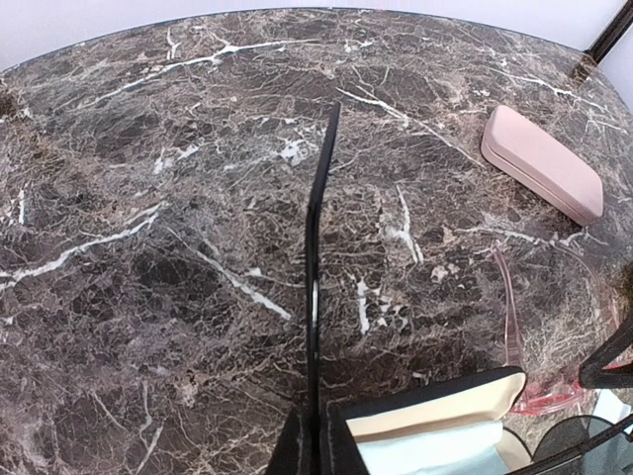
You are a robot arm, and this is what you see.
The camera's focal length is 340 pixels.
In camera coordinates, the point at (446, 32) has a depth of 40 centimeters.
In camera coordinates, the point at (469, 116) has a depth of 33 centimeters.
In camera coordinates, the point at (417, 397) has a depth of 18 centimeters.
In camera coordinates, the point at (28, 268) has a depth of 22 centimeters.
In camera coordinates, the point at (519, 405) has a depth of 22 centimeters.
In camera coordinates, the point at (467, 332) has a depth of 24 centimeters.
